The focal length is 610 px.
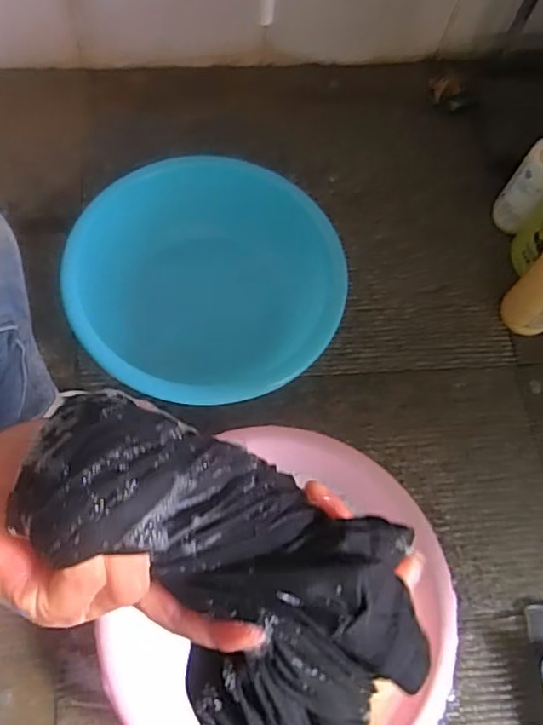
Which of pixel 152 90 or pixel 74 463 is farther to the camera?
pixel 152 90

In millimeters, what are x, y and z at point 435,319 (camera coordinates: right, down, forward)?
(226, -62, 858)

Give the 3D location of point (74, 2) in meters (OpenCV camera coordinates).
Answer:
(-0.297, -0.542, 0.880)

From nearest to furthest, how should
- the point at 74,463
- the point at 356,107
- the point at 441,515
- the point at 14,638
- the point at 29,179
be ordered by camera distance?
the point at 74,463 → the point at 14,638 → the point at 441,515 → the point at 29,179 → the point at 356,107

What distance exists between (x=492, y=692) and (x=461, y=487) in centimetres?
22.1

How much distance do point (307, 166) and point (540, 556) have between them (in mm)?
631

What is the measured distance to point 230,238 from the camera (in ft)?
2.573

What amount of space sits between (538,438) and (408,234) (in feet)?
1.096

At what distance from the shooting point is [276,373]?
73.4cm

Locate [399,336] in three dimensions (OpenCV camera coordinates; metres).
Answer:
(0.175, -0.036, 0.848)

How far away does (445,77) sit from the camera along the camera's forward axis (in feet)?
3.264

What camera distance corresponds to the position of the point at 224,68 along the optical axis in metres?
1.011

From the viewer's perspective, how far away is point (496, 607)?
723mm

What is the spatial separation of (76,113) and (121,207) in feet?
0.927

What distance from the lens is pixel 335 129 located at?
38.72 inches

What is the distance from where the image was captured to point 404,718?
0.567 meters

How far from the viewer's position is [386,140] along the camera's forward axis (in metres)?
0.979

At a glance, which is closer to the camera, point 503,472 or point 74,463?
point 74,463

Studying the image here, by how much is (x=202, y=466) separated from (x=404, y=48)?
966mm

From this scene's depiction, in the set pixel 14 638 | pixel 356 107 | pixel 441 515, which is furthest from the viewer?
pixel 356 107

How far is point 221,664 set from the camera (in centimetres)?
25.5

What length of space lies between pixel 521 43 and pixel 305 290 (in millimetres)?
590

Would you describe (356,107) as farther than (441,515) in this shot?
Yes
